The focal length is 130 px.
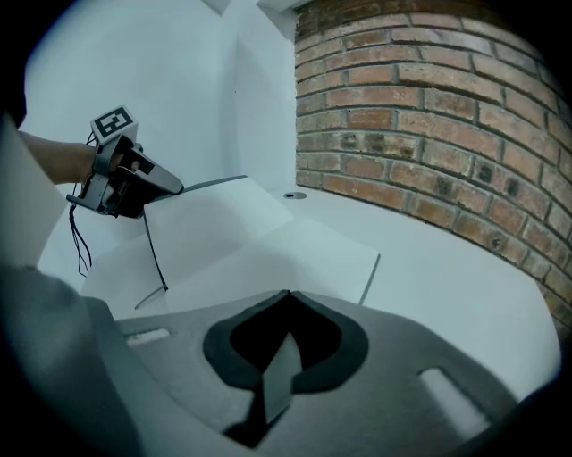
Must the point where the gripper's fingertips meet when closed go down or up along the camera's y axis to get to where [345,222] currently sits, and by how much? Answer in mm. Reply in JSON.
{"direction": "up", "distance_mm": 62}

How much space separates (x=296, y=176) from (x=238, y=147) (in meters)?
0.228

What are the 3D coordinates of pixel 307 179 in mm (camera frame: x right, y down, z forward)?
(63, -164, 453)

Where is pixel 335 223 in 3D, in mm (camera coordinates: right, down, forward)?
(87, -7, 244)

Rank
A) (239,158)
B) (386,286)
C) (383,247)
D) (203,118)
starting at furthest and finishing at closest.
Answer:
(239,158) > (203,118) > (383,247) > (386,286)

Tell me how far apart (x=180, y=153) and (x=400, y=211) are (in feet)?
1.805

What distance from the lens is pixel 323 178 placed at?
403 mm

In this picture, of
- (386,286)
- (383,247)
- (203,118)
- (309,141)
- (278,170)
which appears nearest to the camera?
(386,286)

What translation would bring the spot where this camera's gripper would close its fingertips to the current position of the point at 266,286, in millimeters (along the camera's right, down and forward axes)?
(-15, 9, 25)

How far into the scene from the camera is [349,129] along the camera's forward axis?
288 millimetres

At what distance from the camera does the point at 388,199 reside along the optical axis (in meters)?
0.290

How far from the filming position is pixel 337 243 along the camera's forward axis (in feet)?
0.631

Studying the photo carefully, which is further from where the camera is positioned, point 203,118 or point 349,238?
point 203,118

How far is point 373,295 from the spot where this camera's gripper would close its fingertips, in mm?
95

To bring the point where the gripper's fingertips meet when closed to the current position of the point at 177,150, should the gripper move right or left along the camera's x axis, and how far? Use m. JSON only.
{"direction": "left", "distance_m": 0.257}

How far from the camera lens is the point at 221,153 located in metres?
0.310

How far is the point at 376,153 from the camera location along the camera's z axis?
26.9cm

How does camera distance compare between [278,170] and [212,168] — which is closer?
[212,168]

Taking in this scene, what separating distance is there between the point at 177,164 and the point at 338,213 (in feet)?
1.296

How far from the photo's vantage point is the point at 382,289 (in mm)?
121

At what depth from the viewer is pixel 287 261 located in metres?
0.162

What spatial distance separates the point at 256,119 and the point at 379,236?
42.1 cm

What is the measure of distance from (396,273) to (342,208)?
0.198 meters

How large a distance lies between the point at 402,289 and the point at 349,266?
6.8cm

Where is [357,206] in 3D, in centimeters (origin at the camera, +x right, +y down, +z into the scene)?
(17.3, -5.1, 31.6)

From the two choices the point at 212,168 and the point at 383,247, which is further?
the point at 212,168

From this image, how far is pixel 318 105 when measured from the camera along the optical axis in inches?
12.27
